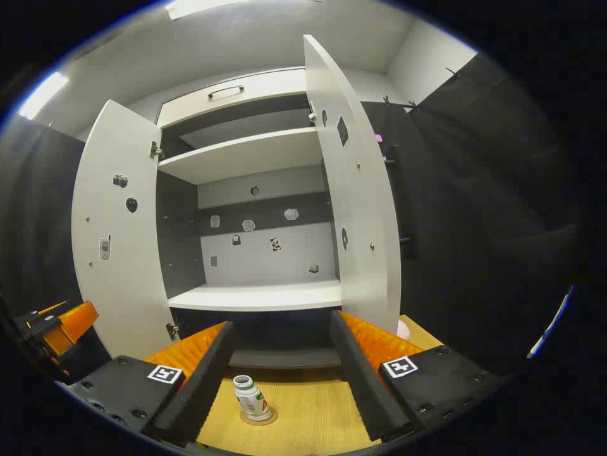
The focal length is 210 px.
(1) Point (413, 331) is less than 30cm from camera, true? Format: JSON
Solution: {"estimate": false}
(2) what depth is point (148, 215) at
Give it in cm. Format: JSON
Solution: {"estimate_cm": 42.1}
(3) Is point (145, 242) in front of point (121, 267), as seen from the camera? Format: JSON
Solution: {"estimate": false}
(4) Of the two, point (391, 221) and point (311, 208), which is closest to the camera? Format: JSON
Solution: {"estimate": "point (391, 221)"}
